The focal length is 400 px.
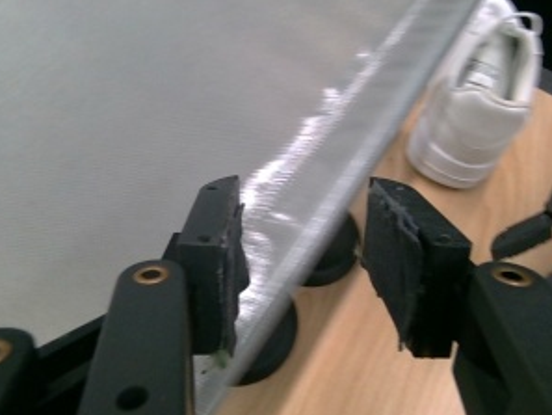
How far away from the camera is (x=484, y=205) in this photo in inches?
15.66

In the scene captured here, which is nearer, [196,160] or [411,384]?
[196,160]

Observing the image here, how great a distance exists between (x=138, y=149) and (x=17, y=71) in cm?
5.6

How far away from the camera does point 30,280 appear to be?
129 millimetres

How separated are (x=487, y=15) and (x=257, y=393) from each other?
40.9 cm

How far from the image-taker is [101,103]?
6.18 inches

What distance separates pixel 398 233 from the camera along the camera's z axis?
8.9 centimetres

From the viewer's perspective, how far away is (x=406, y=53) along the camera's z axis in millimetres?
186

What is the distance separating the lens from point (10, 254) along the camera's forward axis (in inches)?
5.14

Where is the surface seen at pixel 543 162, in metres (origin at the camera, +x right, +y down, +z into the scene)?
(0.286, -0.048, 0.436)

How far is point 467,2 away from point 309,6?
83mm

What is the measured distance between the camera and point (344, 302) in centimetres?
33.2

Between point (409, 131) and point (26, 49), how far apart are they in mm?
354

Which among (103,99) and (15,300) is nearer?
(15,300)

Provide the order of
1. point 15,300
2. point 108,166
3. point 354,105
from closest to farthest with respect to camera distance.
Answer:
1. point 15,300
2. point 108,166
3. point 354,105

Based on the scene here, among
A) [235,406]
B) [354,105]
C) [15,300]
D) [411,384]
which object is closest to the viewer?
[15,300]

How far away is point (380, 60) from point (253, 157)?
0.079m

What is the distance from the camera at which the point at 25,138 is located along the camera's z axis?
0.475 ft

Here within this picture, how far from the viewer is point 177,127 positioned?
0.161 meters

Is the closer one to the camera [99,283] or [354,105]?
[99,283]

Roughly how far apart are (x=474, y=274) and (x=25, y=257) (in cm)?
13.3

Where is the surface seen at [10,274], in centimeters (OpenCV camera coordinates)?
(-8.7, 2.2, 12.9)

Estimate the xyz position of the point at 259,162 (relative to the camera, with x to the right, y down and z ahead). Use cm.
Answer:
(-0.7, -1.8, 16.0)
